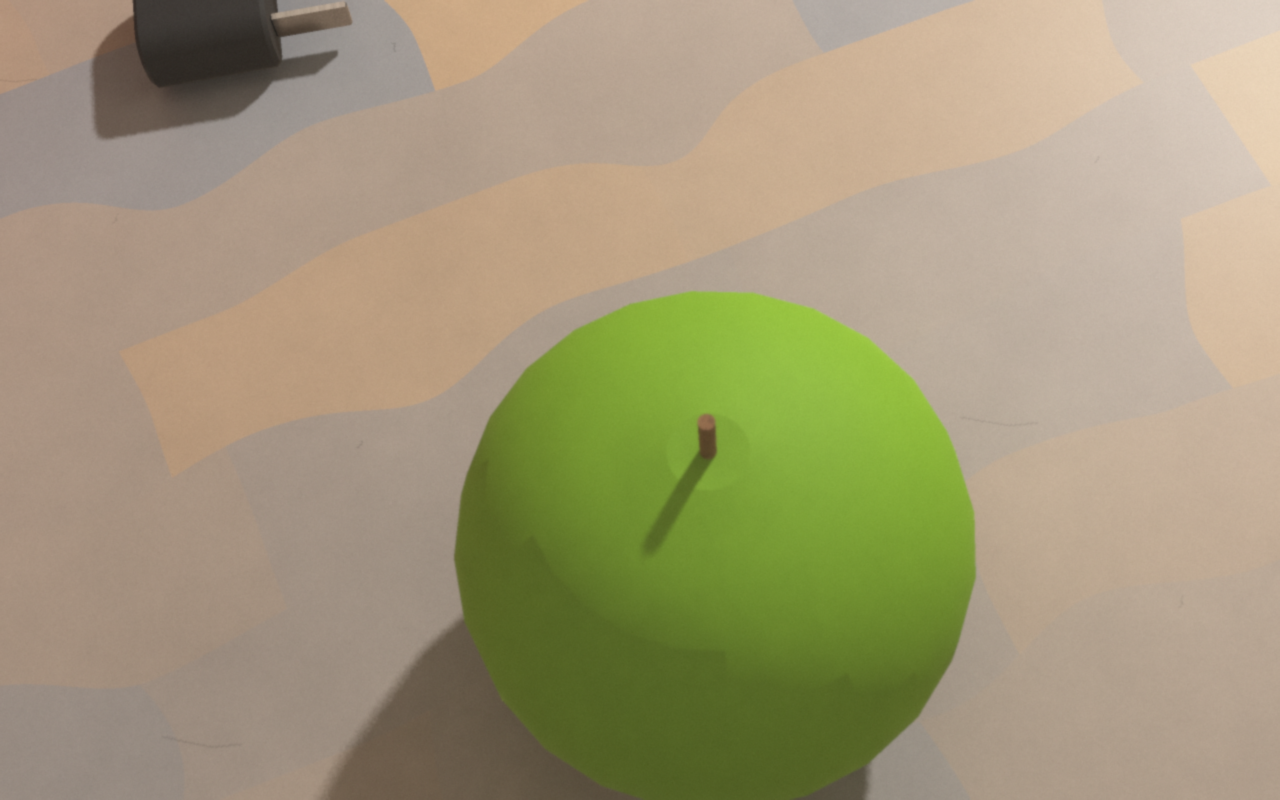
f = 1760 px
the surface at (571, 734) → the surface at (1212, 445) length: 142 mm.
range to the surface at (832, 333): 272 mm.
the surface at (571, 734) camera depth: 264 mm.
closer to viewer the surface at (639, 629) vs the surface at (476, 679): The surface at (639, 629).
